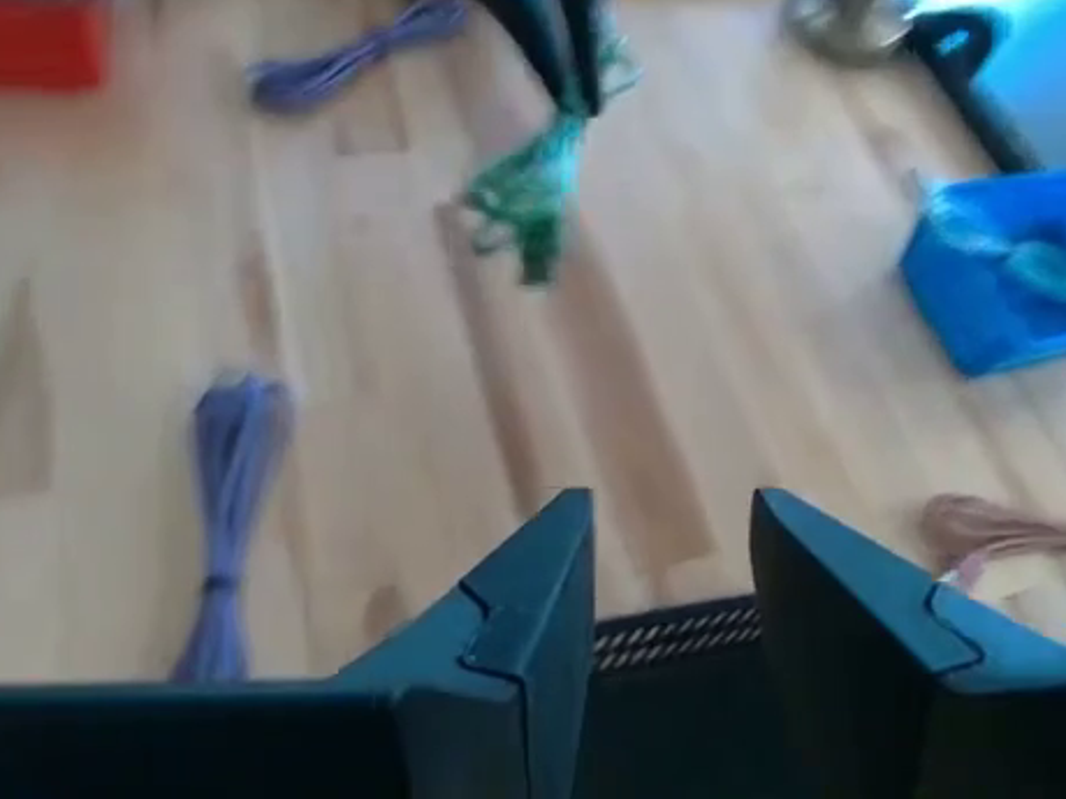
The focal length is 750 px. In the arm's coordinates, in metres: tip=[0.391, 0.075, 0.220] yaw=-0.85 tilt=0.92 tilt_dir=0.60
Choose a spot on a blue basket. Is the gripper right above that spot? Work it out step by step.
Blue basket: pixel (1002, 327)
Going straight down, the gripper lands at: (547, 726)
Error right in the picture ≈ 0.236 m
Error up in the picture ≈ 0.200 m
Picture right, in the arm's axes = (cos(yaw), sin(yaw)) = (cos(-0.85), sin(-0.85)) = (0.660, -0.751)
Picture up, in the arm's axes = (-sin(yaw), cos(yaw)) = (0.751, 0.660)
Move = error right × picture right + error up × picture up = 0.236 × (0.660, -0.751) + 0.200 × (0.751, 0.660) = (0.306, -0.045) m
Target = tip + move = (0.391, 0.075) + (0.306, -0.045) = (0.697, 0.030) m
Length of the move = √(0.306² + (-0.045)²) = 0.309 m
Lined up (within 0.02 m)? 0.309 ≥ 0.02, so no
